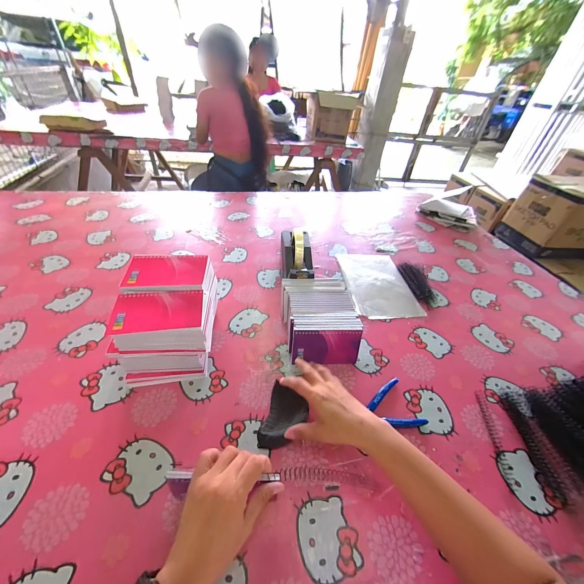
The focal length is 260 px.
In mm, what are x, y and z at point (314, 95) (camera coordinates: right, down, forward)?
(152, -1346, 1754)

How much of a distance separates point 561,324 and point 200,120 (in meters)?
1.749

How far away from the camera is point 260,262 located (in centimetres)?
73.7

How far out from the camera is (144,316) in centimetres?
38.6

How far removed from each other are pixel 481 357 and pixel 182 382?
0.603 meters

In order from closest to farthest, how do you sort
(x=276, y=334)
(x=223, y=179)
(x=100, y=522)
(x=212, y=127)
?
(x=100, y=522) < (x=276, y=334) < (x=212, y=127) < (x=223, y=179)

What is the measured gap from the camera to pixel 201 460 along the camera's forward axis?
11.70 inches

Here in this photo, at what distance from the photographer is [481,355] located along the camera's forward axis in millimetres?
548

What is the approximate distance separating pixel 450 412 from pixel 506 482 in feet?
0.358

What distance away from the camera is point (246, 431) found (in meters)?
0.407

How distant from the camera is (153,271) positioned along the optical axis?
44.2 centimetres

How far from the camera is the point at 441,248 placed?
89.0 cm

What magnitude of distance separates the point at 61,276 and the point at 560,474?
3.437 ft

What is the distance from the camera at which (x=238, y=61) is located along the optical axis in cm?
124.7

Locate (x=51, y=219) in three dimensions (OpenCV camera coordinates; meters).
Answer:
(-0.774, -0.234, 0.827)

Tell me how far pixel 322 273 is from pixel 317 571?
1.885 feet

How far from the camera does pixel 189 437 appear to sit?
392 millimetres

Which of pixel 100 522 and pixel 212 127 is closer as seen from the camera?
pixel 100 522

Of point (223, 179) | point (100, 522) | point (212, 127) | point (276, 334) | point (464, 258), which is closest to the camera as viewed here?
point (100, 522)

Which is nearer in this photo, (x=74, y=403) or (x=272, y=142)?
(x=74, y=403)

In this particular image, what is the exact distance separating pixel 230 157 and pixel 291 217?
0.856 metres

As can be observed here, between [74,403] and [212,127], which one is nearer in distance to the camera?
[74,403]

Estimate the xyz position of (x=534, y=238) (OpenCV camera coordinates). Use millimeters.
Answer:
(1409, -308, 1488)
